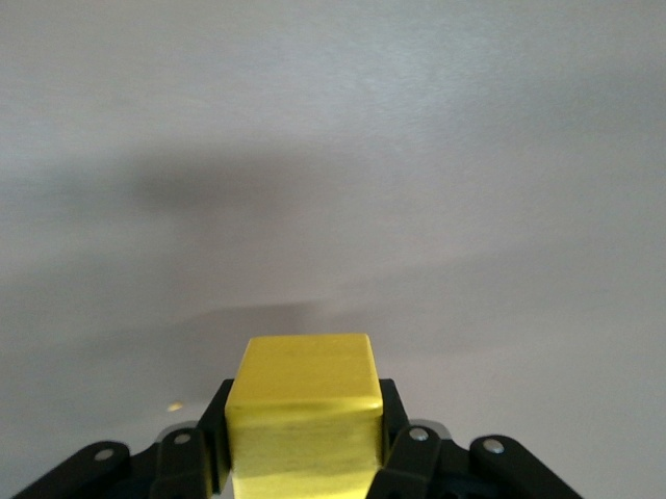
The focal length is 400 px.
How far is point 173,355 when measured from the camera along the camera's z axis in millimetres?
228

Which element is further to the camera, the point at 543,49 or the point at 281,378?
the point at 543,49

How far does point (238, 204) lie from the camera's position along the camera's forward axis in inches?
8.19

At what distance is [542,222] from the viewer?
22.8cm

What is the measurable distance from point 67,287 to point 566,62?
28.5cm

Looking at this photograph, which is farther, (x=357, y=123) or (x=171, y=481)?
(x=357, y=123)

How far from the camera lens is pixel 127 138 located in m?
0.193

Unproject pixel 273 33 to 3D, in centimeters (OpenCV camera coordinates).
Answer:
(-2.9, -10.2, 18.7)

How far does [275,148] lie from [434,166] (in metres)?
0.084

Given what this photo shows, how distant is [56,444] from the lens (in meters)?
0.236

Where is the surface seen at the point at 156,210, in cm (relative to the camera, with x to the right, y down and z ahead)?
(-9.1, -2.1, 20.4)

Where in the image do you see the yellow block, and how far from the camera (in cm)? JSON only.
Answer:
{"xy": [302, 422], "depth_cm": 12.9}

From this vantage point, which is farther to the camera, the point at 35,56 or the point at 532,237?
the point at 532,237

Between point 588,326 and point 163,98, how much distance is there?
27.6 cm

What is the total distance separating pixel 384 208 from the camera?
8.52 inches

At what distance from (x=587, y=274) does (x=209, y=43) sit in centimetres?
24.4

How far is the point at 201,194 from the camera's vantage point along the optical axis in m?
0.205

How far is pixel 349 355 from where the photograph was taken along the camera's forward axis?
15.5cm
